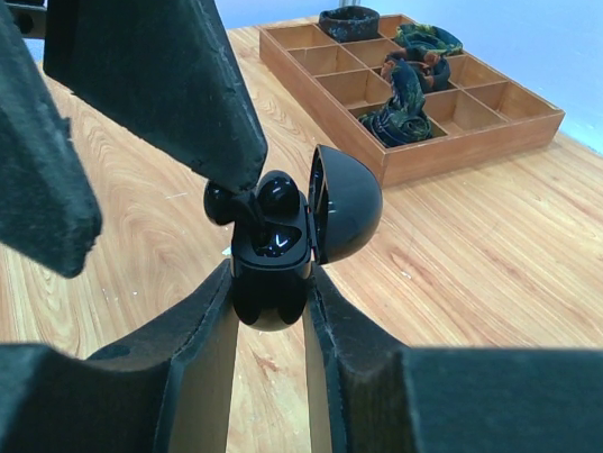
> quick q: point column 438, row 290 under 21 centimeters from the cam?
No
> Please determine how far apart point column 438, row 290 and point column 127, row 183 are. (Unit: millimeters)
323 millimeters
